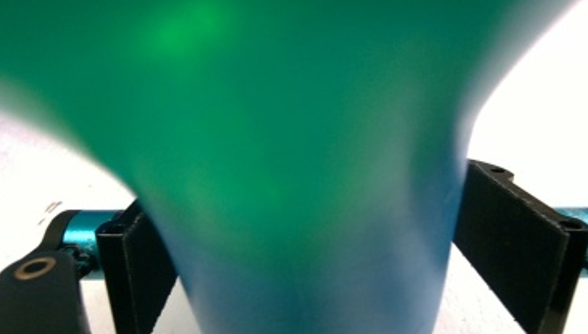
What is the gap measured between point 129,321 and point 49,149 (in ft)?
0.663

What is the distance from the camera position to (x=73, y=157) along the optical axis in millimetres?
215

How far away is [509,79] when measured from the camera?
9.13 inches

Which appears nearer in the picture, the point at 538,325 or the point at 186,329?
the point at 538,325

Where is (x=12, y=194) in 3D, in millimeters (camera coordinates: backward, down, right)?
(-198, 16, -164)

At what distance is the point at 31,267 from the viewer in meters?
0.060

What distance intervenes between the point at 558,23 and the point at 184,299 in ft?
1.088

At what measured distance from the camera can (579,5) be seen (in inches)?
11.57

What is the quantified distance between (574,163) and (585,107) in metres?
0.053

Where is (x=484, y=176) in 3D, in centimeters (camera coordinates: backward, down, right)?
(-8.6, 0.2, 4.6)

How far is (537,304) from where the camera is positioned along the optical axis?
70mm

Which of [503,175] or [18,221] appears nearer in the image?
[503,175]

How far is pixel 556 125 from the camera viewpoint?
0.659ft

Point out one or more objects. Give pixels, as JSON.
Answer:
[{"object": "bottle", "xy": [282, 126]}]

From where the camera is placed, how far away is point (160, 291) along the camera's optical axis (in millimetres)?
80

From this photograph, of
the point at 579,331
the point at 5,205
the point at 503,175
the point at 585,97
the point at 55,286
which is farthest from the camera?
the point at 585,97

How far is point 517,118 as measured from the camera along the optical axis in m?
0.206

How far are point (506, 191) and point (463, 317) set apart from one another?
0.261ft
